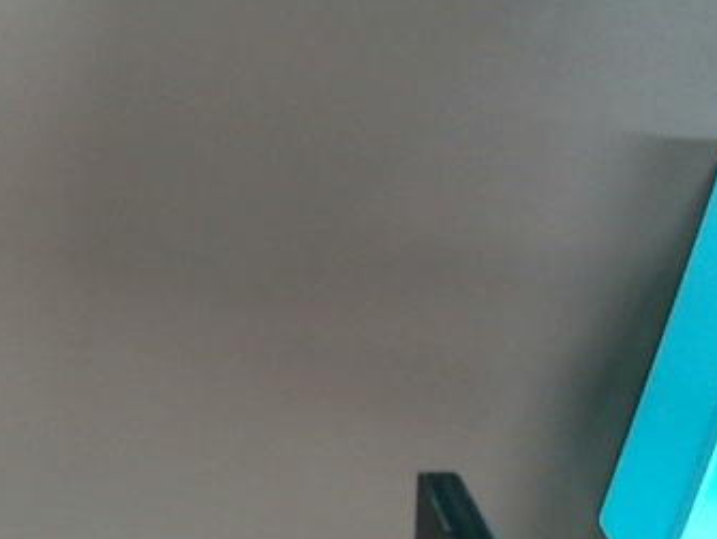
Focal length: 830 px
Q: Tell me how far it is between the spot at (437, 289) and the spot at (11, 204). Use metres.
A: ~0.296 metres
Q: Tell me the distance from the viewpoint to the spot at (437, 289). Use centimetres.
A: ~59.2 centimetres
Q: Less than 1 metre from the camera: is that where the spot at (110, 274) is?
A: Yes
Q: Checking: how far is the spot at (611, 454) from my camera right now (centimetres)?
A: ~65.1 centimetres
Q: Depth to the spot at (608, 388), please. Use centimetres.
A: ~63.6 centimetres
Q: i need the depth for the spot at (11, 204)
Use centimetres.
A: ~52.4 centimetres
